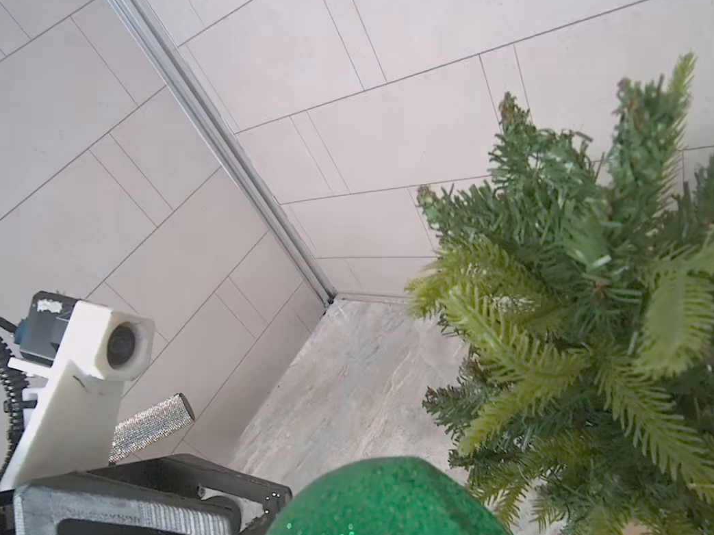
Along the viewing direction, how far away is the surface at <627, 517>, in cm? Tell me briefly.
Answer:
The surface at <627, 517> sits about 21.5 cm away.
what is distance of the surface at <629, 118> to the camera
Report lengths in cm. Tell me briefly.
Answer:
It's 16.3 cm away.
So which is further, the surface at <586, 336> or the surface at <57, 525>? Tell me briefly.
Answer:
I think the surface at <586, 336>.
